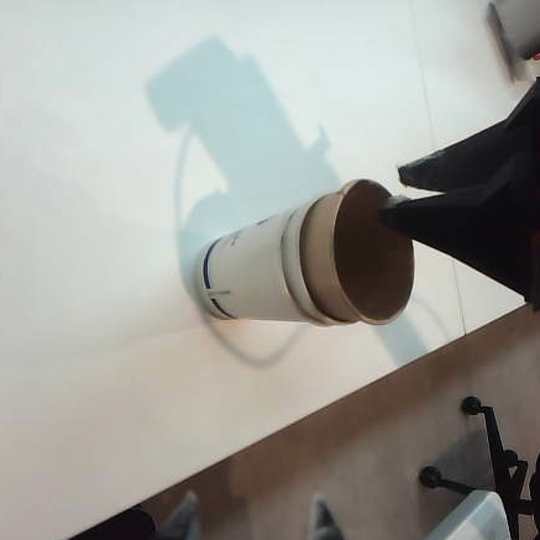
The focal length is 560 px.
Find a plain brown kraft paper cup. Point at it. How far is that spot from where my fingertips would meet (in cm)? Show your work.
Where the fingertips would meet: at (254, 522), depth: about 9.5 cm
Plain brown kraft paper cup: at (357, 262), depth: about 32.6 cm
Ahead = object depth - fingertip depth = 32.6 - 9.5 = 23.1 cm
Right of the fingertips: about 3.7 cm
Down from the fingertips: about -5.9 cm
Straight-line distance = sqrt(ahead^2 + right^2 + down^2) = sqrt(23.1^2 + 3.7^2 + (-5.9)^2) = 24.1 cm
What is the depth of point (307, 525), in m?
1.436
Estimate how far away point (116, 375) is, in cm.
30.4
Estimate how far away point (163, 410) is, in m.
0.324
